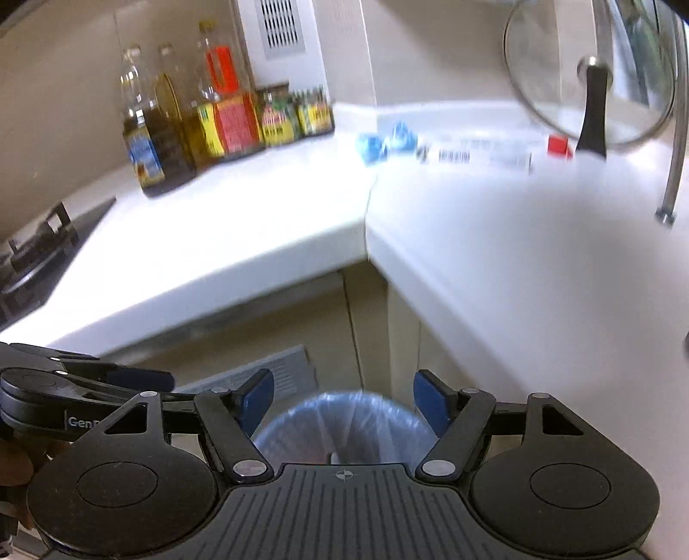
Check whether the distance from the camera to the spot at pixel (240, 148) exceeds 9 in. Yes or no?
Yes.
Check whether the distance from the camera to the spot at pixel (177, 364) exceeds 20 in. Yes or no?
No.
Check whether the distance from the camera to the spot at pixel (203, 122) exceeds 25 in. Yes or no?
No.
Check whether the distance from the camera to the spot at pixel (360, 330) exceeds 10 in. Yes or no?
Yes.
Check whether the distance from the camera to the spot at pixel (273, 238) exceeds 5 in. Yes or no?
Yes.
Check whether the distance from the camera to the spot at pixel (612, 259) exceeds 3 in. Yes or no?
Yes.
